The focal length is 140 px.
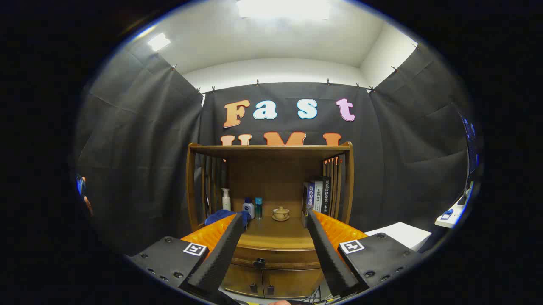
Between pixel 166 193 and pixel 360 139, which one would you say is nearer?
pixel 166 193

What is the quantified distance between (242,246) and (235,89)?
162.9cm

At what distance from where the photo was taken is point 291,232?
1.648 feet

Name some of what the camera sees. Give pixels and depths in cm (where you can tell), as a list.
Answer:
- white table (399, 235)
- wooden cabinet (271, 271)
- blue cloth (218, 217)
- teal bottle (258, 207): 65.6 cm
- white pump bottle (225, 199): 65.5 cm
- countertop (275, 233): 49.7 cm

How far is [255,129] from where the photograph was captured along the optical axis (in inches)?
48.00

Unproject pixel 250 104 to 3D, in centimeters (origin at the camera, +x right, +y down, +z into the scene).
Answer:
(-24.6, -56.5, 128.5)

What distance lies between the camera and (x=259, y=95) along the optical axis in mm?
1296

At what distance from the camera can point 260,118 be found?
1233 mm

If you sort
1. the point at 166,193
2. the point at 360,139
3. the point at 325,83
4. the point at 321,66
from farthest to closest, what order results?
1. the point at 321,66
2. the point at 325,83
3. the point at 360,139
4. the point at 166,193

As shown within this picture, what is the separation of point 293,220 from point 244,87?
1.519m

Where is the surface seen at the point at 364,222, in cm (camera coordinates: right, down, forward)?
(79.8, 70.7, 86.8)

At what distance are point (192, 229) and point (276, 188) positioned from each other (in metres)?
0.498

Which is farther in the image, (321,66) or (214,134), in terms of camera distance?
(321,66)

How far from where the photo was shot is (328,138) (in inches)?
43.89

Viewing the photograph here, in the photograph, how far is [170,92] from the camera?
0.800 metres

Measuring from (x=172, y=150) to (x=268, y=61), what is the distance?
219.1cm

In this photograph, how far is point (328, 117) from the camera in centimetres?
114.9

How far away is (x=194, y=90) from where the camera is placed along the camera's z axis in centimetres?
117.1
